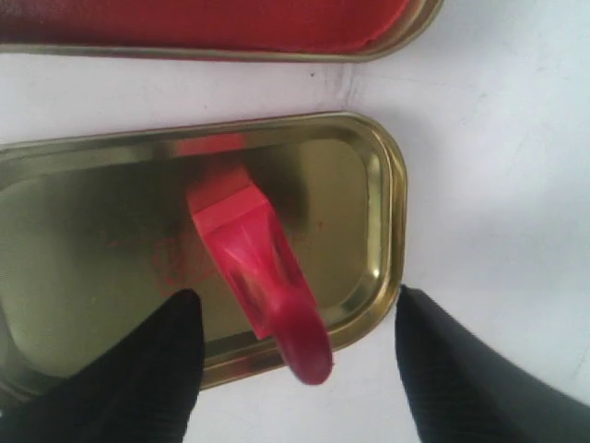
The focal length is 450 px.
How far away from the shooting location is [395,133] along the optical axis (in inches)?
6.11

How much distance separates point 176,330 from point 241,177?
0.06 m

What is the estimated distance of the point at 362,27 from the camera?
12.8cm

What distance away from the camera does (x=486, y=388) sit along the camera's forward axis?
0.07 metres

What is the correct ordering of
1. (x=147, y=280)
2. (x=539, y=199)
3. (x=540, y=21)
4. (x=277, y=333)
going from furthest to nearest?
(x=539, y=199), (x=540, y=21), (x=147, y=280), (x=277, y=333)

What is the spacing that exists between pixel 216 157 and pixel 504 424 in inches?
3.90

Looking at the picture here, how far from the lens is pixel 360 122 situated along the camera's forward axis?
144 mm

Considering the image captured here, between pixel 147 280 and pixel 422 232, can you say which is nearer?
pixel 147 280

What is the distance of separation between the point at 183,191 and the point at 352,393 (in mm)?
114

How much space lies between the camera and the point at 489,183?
0.18m

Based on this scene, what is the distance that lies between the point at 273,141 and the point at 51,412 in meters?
0.09

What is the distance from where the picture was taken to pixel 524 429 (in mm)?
62

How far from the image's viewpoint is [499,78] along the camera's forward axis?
16.3cm

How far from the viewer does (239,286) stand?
0.13m

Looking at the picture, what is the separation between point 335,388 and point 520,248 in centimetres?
9.8

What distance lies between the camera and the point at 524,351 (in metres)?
0.22

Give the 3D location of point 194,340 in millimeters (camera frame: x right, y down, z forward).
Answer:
(-24, 33, 110)

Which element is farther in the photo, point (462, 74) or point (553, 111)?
point (553, 111)

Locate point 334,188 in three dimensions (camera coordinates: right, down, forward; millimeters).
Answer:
(14, -4, 153)

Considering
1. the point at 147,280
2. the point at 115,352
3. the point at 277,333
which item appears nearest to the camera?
the point at 115,352

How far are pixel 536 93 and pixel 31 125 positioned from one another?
0.552 feet

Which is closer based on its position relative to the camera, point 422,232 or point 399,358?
point 399,358

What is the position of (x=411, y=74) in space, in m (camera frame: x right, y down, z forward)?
(0.039, -0.042, 0.150)
